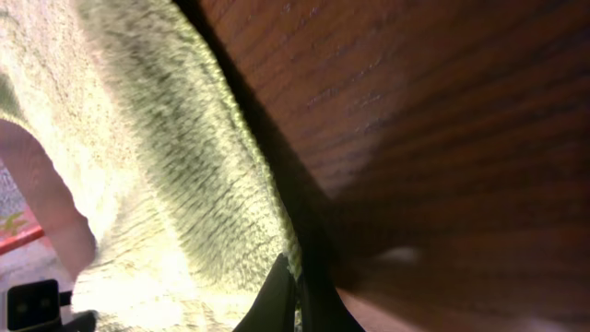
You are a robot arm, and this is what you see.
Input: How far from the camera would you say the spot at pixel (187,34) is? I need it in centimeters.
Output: Close to 8.4 cm.
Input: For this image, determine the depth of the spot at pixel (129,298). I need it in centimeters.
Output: I'd estimate 19.5 cm.
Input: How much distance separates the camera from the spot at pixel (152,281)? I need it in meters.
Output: I'd say 0.173 m.
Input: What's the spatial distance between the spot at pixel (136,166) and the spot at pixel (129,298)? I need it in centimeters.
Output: 10.8 cm
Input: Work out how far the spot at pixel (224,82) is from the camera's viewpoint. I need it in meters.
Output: The spot at pixel (224,82) sits about 0.084 m away.
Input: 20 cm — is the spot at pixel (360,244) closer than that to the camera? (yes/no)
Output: yes
